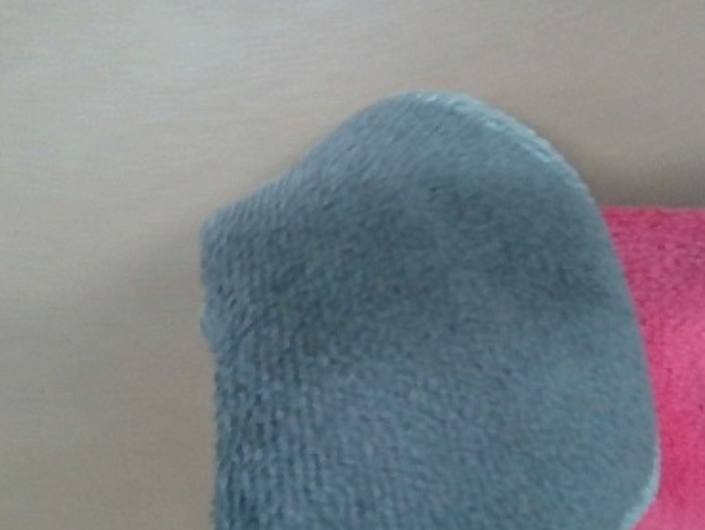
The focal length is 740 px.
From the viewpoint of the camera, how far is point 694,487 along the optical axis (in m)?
0.157

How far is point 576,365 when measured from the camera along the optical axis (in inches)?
5.42

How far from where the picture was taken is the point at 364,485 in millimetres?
113

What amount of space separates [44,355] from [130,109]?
0.241ft

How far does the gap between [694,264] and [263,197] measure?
0.095m

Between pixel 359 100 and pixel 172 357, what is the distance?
0.085m

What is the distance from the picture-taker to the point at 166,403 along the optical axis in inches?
8.08

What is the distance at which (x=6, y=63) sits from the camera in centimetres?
19.4

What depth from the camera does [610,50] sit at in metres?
0.176

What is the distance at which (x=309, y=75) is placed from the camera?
18.5 centimetres

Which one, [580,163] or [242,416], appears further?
[580,163]

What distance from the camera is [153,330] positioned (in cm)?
20.2

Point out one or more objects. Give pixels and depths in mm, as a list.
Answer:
- cloth [418,424]: 121 mm

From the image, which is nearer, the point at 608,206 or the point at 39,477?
the point at 608,206

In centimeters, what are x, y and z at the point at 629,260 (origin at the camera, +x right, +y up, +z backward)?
(6.1, 0.1, -16.2)

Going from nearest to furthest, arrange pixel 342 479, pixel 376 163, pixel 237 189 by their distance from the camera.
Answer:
1. pixel 342 479
2. pixel 376 163
3. pixel 237 189

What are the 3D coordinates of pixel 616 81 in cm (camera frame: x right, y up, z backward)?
(6.3, 4.4, -17.7)

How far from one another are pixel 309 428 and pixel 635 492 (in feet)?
0.213
